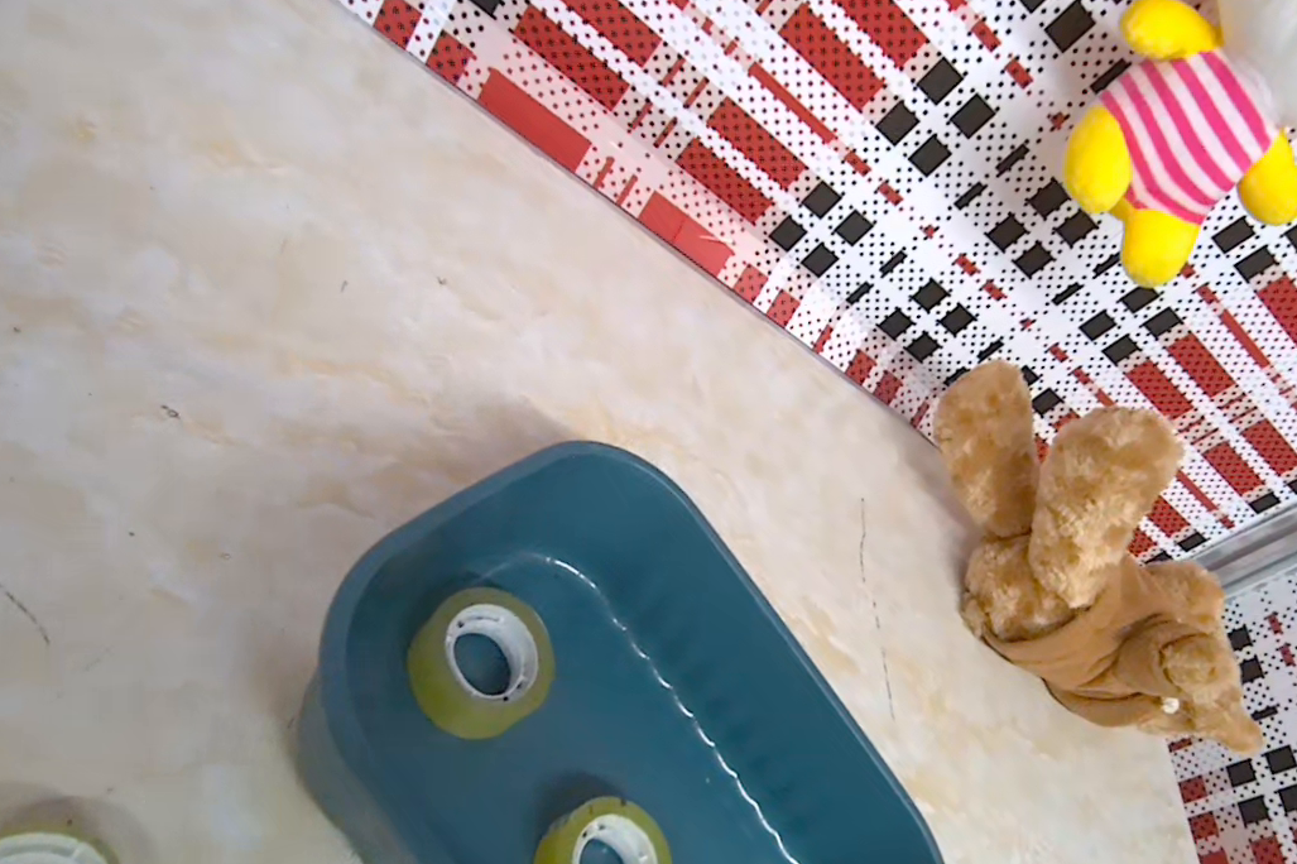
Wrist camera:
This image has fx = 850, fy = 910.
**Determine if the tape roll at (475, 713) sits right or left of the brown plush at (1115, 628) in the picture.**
left

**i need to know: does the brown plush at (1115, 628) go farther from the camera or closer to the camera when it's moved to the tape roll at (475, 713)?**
closer

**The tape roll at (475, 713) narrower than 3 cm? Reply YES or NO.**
NO

